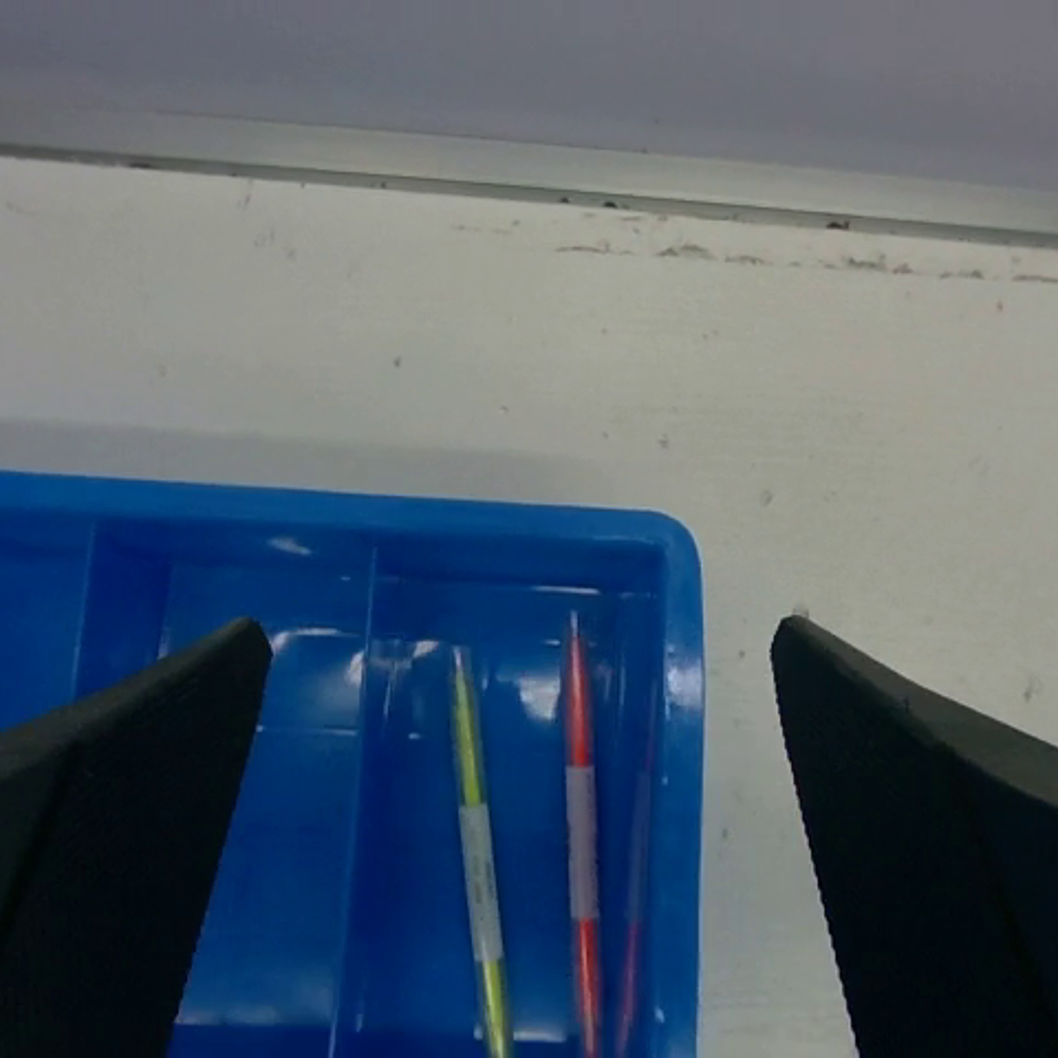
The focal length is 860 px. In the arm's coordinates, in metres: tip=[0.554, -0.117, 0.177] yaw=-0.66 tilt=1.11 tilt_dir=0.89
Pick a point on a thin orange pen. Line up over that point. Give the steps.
Thin orange pen: pixel (576, 673)
Where the gripper would land: (510, 726)
Error right in the image ≈ 0.023 m
Error up in the image ≈ 0.018 m
Image right, in the arm's axes = (cos(yaw), sin(yaw)) = (cos(-0.66), sin(-0.66)) = (0.790, -0.613)
Image up, in the arm's axes = (-sin(yaw), cos(yaw)) = (0.613, 0.790)
Move = error right × image right + error up × image up = 0.023 × (0.790, -0.613) + 0.018 × (0.613, 0.790) = (0.029, 0.000) m
Goal = tip + move = (0.554, -0.117) + (0.029, 0.000) = (0.583, -0.117) m
Length of the move = √(0.029² + 0.000²) = 0.029 m
Lined up before the move (within 0.02 m)? 0.029 ≥ 0.02, so no
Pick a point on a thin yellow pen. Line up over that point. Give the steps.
Thin yellow pen: pixel (479, 858)
Where the gripper would land: (510, 726)
Error right in the image ≈ -0.010 m
Error up in the image ≈ -0.043 m
Image right, in the arm's axes = (cos(yaw), sin(yaw)) = (cos(-0.66), sin(-0.66)) = (0.790, -0.613)
Image up, in the arm's axes = (-sin(yaw), cos(yaw)) = (0.613, 0.790)
Move = error right × image right + error up × image up = -0.010 × (0.790, -0.613) + (-0.043) × (0.613, 0.790) = (-0.034, -0.028) m
Goal = tip + move = (0.554, -0.117) + (-0.034, -0.028) = (0.520, -0.145) m
Length of the move = √((-0.034)² + (-0.028)²) = 0.044 m
Lined up before the move (within 0.02 m)? 0.044 ≥ 0.02, so no
